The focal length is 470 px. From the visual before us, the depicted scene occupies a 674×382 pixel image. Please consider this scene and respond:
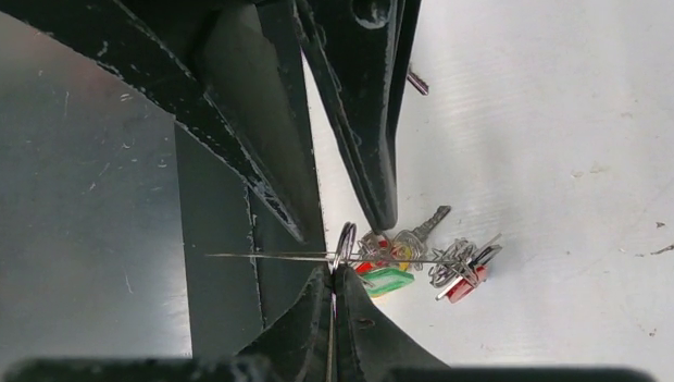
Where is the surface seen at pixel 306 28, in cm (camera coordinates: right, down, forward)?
(-0.6, -3.2, 9.6)

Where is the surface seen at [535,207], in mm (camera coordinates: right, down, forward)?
(141, 12, 332)

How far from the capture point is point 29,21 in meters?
0.087

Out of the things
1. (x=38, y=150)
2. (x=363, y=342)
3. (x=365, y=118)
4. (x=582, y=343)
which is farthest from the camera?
(x=38, y=150)

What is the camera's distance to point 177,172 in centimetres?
42.2

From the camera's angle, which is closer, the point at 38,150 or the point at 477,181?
the point at 477,181

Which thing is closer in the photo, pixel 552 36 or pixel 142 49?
pixel 142 49

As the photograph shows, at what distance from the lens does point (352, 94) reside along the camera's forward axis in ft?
0.353

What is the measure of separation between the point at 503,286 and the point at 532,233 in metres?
0.043

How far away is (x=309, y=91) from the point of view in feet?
1.307

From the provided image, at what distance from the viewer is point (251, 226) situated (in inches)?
15.49

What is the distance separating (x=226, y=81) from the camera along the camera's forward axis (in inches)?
4.52

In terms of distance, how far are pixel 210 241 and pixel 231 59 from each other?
0.305 metres

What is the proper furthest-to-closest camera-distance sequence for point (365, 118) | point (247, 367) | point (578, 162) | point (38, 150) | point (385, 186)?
point (38, 150) > point (578, 162) > point (385, 186) > point (365, 118) > point (247, 367)

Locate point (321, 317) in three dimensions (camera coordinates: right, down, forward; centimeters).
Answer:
(-0.3, 2.7, 9.9)

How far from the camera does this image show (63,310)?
433 millimetres

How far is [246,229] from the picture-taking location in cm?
39.4

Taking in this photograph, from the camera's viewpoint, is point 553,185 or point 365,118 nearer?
point 365,118

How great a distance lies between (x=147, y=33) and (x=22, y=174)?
18.66 inches

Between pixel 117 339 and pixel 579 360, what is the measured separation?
0.376m

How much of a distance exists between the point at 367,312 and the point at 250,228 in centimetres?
30.4

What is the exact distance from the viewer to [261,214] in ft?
1.293

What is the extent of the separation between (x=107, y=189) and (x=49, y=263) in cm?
9.4
